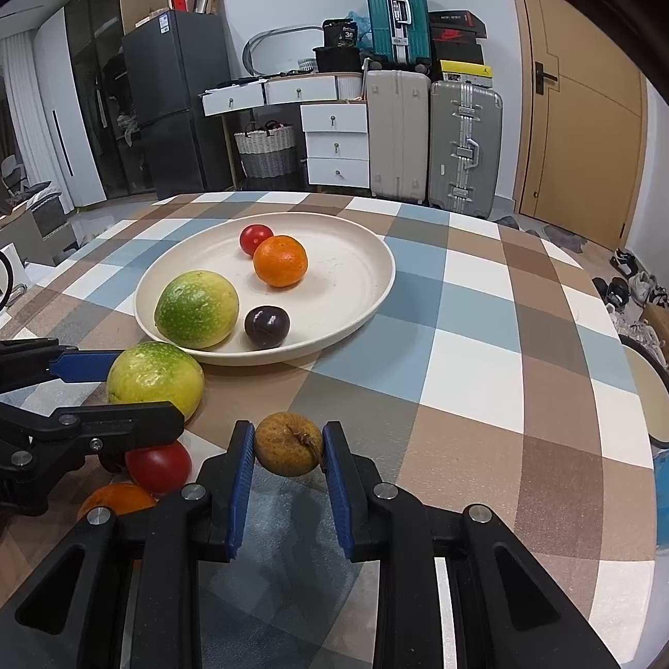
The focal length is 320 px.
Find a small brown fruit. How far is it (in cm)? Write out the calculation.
Pixel: (287, 440)
Edges: (288, 412), (288, 476)
Size in pixels = 476 − 412 = 64 px
Real size ≈ 2.4 cm
Depth = focal length × real size / size in pixels = 320 × 2.4 / 64 = 12.0 cm
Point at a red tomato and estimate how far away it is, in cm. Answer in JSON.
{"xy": [162, 470], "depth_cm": 12.3}
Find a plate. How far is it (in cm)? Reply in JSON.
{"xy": [350, 275], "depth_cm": 24.3}
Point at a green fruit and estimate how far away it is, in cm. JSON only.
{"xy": [196, 312], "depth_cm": 17.0}
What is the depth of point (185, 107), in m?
1.423
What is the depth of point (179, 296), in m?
0.169
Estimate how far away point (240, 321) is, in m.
0.217
